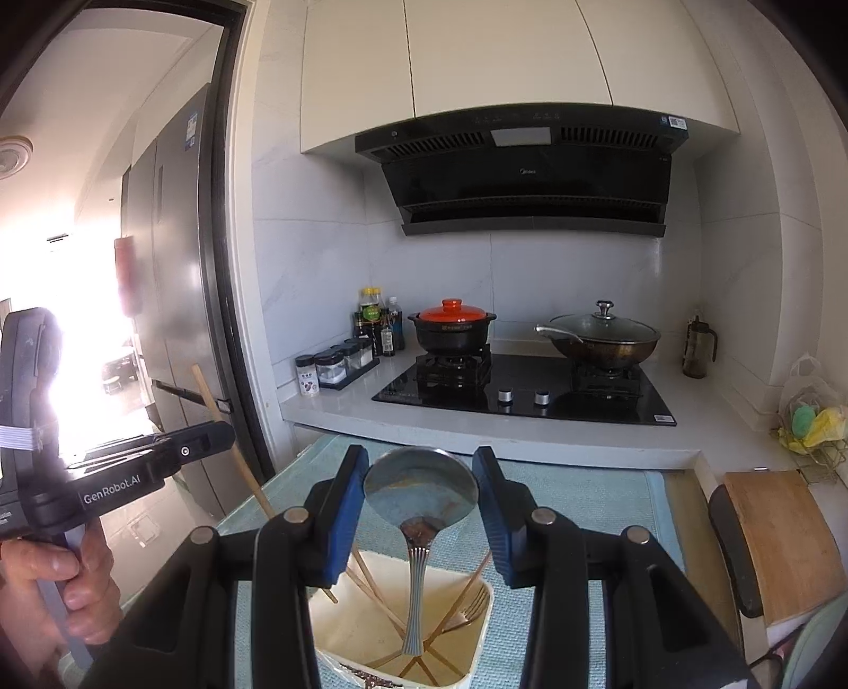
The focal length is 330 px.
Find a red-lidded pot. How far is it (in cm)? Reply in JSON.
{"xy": [455, 328], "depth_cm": 84.0}
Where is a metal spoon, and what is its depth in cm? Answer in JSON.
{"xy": [422, 491], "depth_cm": 10.2}
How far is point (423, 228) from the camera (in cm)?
103.1
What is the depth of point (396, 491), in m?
0.10
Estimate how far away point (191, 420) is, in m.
1.04
